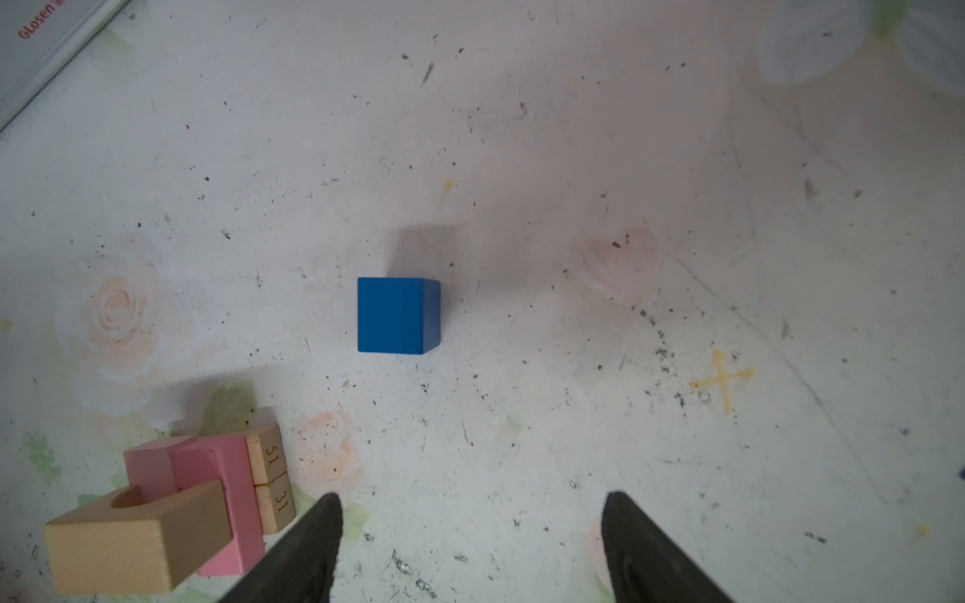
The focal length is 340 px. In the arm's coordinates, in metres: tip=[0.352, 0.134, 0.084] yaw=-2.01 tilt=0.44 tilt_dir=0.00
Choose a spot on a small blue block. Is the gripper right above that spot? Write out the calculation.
Small blue block: pixel (400, 304)
Going straight down, the gripper lands at: (499, 417)
Error right in the picture ≈ -0.038 m
Error up in the picture ≈ 0.053 m
Picture right, in the arm's axes = (cos(yaw), sin(yaw)) = (cos(-2.01), sin(-2.01)) = (-0.425, -0.905)
Picture up, in the arm's axes = (-sin(yaw), cos(yaw)) = (0.905, -0.425)
Move = error right * picture right + error up * picture up = -0.038 * (-0.425, -0.905) + 0.053 * (0.905, -0.425) = (0.064, 0.012) m
Goal = tip + move = (0.352, 0.134) + (0.064, 0.012) = (0.416, 0.146) m
Distance to move = sqrt(0.064^2 + 0.012^2) = 0.065 m
Lined up (within 0.02 m)? 0.065 >= 0.02, so no
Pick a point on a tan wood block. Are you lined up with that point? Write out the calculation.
Tan wood block: pixel (276, 501)
Going straight down, the gripper lands at: (499, 417)
Error right in the picture ≈ -0.116 m
Error up in the picture ≈ -0.044 m
Picture right, in the arm's axes = (cos(yaw), sin(yaw)) = (cos(-2.01), sin(-2.01)) = (-0.425, -0.905)
Picture up, in the arm's axes = (-sin(yaw), cos(yaw)) = (0.905, -0.425)
Move = error right * picture right + error up * picture up = -0.116 * (-0.425, -0.905) + (-0.044) * (0.905, -0.425) = (0.009, 0.124) m
Goal = tip + move = (0.352, 0.134) + (0.009, 0.124) = (0.361, 0.258) m
Distance to move = sqrt(0.009^2 + 0.124^2) = 0.124 m
Lined up (within 0.02 m)? 0.124 >= 0.02, so no
